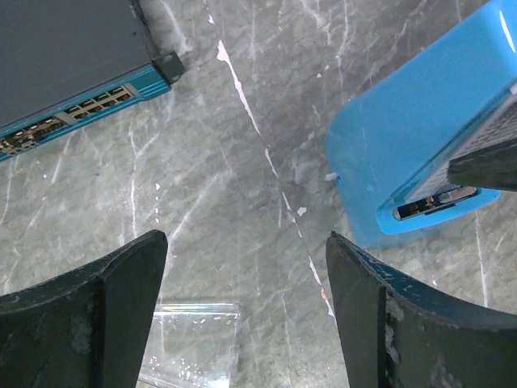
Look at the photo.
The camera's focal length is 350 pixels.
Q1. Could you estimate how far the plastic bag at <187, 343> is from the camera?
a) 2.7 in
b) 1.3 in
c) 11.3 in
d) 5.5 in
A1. c)

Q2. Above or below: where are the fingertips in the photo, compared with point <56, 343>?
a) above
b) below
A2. a)

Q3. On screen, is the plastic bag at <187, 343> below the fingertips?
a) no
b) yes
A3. b)

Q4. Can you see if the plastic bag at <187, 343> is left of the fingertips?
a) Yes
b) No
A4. a)

